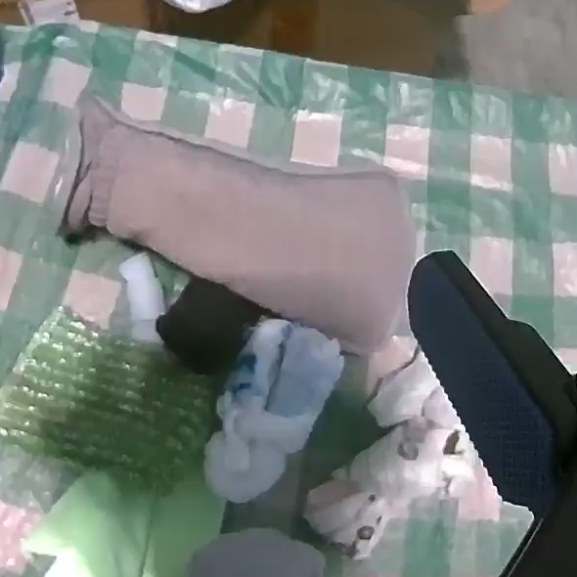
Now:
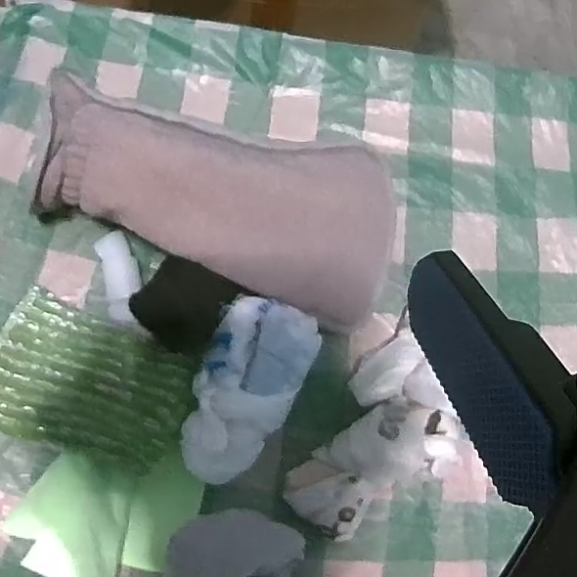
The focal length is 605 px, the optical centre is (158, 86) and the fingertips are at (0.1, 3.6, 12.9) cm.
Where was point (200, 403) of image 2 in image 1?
[224, 424]
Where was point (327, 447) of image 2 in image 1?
[347, 467]
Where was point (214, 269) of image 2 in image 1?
[238, 291]
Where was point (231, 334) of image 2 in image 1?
[255, 356]
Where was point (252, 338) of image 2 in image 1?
[276, 361]
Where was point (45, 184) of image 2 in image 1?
[73, 207]
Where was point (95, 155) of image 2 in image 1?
[121, 178]
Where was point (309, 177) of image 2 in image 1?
[330, 201]
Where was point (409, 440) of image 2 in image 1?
[427, 460]
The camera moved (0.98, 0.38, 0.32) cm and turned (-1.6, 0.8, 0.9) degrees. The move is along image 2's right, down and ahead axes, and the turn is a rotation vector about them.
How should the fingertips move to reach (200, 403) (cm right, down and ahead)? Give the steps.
Same point in image 1: (224, 424)
Lens distortion: too large to triangulate
Estimated depth ≈ 25.2 cm
Right of the camera ≈ 2.0 cm
Down from the camera ≈ 14.7 cm
Offset = (right, down, depth) − fingertips = (2.0, 14.7, 25.2) − (0.1, 3.6, 12.9) = (1.9, 11.1, 12.3) cm
Between the fingers? no
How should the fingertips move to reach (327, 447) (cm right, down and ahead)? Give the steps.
Same point in image 1: (347, 467)
Lens distortion: too large to triangulate
Estimated depth ≈ 24.0 cm
Right of the camera ≈ 7.9 cm
Down from the camera ≈ 17.0 cm
Offset = (right, down, depth) − fingertips = (7.9, 17.0, 24.0) − (0.1, 3.6, 12.9) = (7.8, 13.4, 11.1) cm
Between the fingers? no
